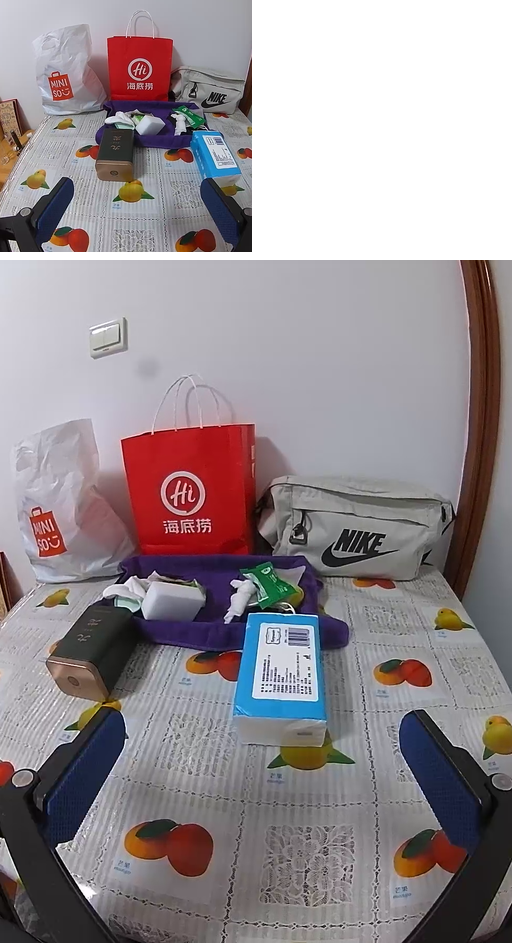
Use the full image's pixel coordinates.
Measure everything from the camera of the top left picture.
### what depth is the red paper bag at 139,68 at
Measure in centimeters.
The camera is 52.0 cm from the red paper bag at 139,68.

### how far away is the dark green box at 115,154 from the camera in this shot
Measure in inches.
About 12.9 in from the camera.

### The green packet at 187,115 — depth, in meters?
0.468 m from the camera.

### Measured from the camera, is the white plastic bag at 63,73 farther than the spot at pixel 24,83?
no

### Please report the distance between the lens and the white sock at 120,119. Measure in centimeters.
43.8 cm from the camera.

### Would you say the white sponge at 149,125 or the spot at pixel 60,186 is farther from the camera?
the white sponge at 149,125

